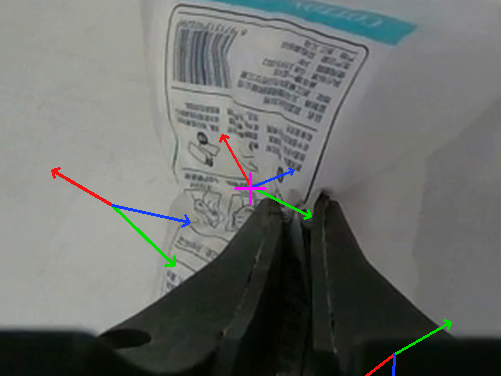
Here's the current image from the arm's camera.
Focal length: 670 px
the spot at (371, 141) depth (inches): 6
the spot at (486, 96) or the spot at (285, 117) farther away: spot at (486, 96)
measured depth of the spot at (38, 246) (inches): 11
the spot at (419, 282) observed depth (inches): 8
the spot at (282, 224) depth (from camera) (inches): 5
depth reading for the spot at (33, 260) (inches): 11
